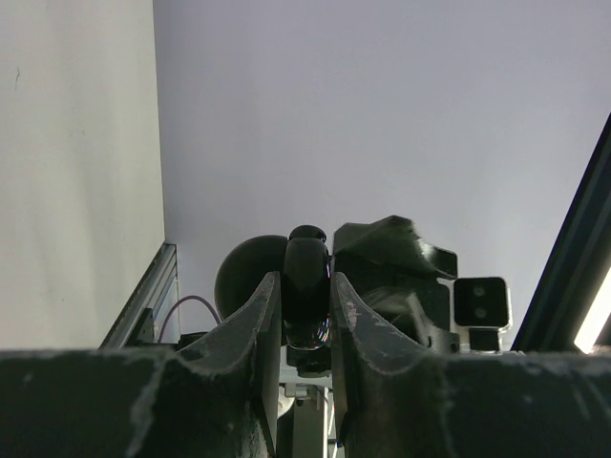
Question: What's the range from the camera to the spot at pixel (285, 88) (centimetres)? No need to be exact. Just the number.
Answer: 70

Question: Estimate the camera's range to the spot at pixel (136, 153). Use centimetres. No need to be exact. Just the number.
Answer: 54

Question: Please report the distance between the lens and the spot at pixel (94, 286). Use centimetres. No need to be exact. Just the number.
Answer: 43

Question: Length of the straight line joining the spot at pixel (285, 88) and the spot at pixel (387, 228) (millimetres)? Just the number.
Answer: 558

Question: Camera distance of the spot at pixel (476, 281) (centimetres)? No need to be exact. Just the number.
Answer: 31

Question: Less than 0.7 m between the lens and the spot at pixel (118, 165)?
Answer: Yes.

